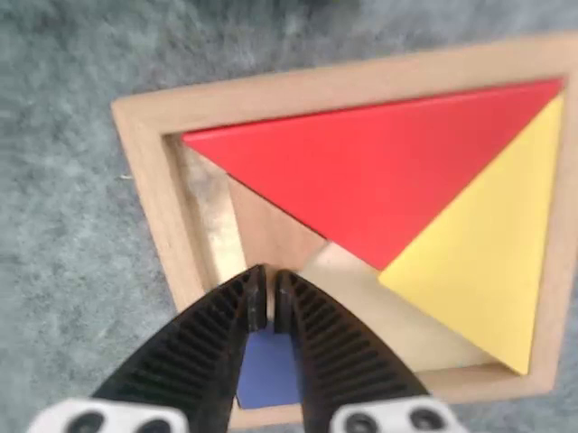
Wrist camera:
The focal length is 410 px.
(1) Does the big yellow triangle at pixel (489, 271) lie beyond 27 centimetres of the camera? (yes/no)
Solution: No.
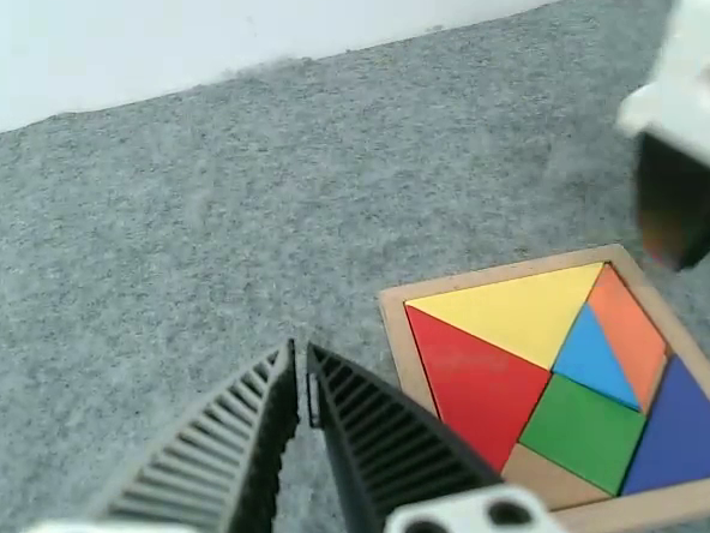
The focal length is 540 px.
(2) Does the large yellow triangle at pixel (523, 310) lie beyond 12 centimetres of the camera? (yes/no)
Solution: Yes.
